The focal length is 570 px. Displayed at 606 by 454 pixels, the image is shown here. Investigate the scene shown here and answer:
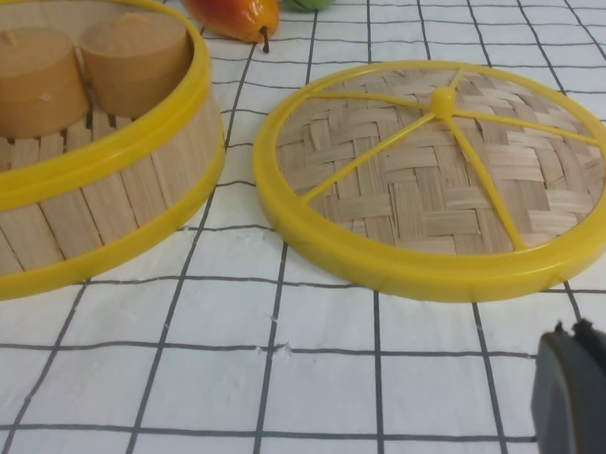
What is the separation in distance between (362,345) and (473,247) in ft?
0.24

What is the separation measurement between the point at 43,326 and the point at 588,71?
422mm

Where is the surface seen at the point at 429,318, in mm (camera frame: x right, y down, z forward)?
(61, 44, 272)

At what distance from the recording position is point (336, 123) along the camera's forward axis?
355 millimetres

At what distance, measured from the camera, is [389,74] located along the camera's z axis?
0.40m

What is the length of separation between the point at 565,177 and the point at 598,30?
0.878 feet

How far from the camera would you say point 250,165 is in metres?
0.38

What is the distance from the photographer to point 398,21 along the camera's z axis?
1.745 feet

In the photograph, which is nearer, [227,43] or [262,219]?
[262,219]

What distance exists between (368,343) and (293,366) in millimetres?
36

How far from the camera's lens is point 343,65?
47.4 cm

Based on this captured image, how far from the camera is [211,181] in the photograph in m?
0.35

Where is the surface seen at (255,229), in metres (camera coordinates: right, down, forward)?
(-0.027, 0.001, 0.328)

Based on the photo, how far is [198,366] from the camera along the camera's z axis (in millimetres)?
262

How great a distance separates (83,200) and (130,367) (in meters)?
0.08

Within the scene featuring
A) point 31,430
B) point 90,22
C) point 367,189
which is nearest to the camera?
point 31,430

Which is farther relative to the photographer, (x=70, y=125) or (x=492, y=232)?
(x=70, y=125)

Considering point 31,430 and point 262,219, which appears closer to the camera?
point 31,430

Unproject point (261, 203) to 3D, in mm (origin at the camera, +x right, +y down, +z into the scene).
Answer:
(-24, -14, 331)

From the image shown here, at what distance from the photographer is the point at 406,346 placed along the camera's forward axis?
0.856 feet

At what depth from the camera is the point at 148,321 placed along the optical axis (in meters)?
0.28

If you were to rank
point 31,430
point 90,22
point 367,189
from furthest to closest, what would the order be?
point 90,22
point 367,189
point 31,430

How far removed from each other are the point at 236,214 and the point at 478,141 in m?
0.15
